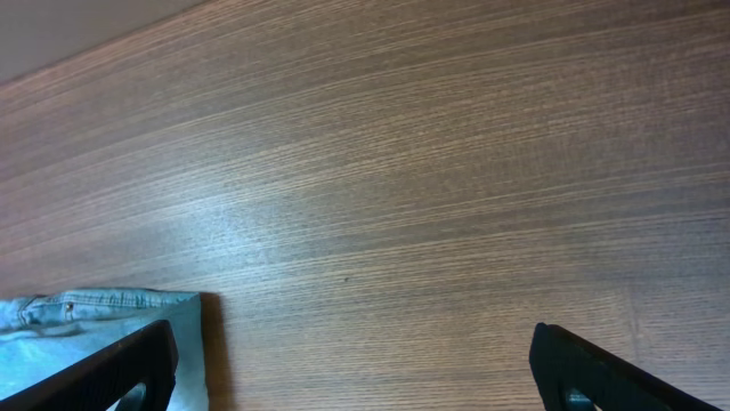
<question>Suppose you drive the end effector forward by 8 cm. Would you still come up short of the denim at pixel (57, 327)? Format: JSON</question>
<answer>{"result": true}</answer>
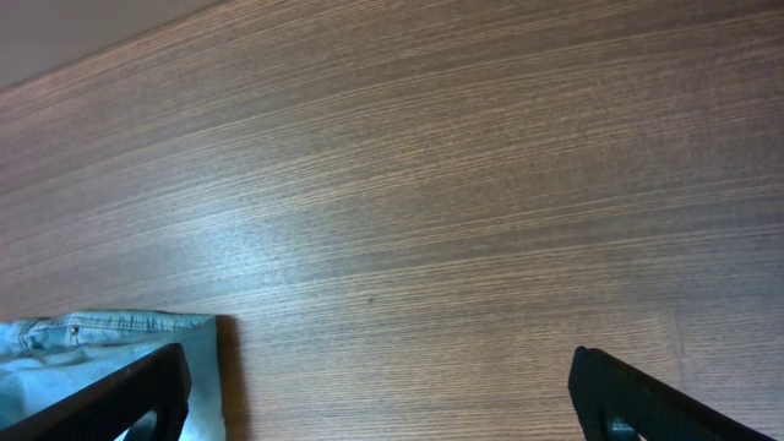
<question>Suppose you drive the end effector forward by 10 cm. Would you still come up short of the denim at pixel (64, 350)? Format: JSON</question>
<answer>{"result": true}</answer>
